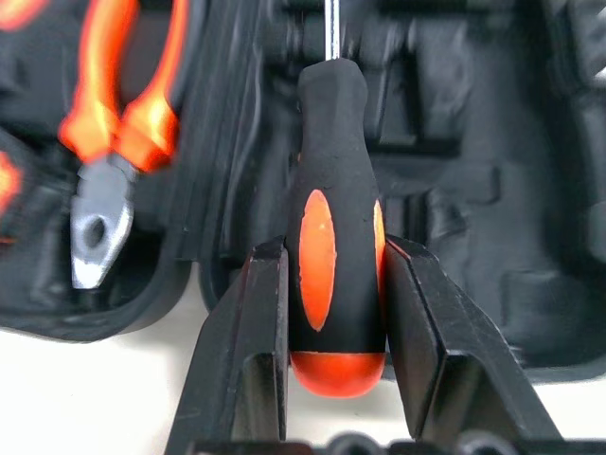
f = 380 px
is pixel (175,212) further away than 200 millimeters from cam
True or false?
False
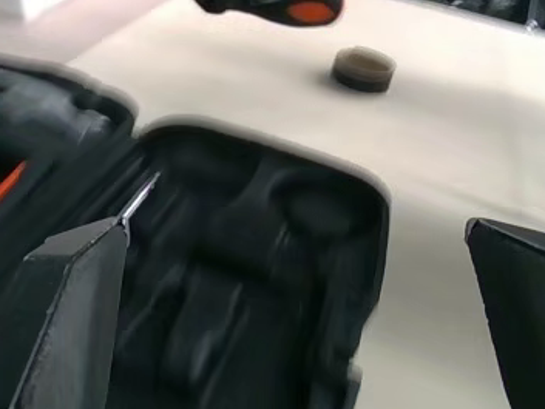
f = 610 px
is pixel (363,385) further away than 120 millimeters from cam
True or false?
True
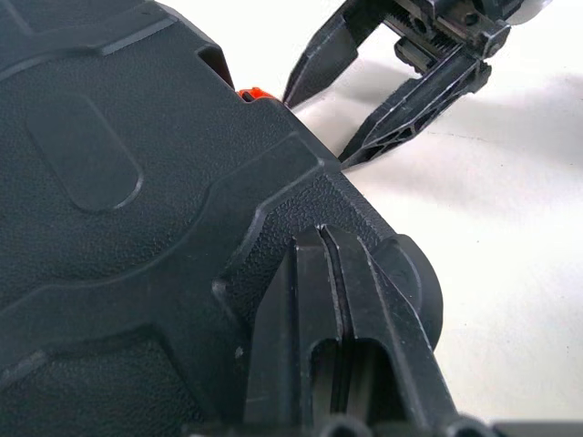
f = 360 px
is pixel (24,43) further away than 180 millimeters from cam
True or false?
False
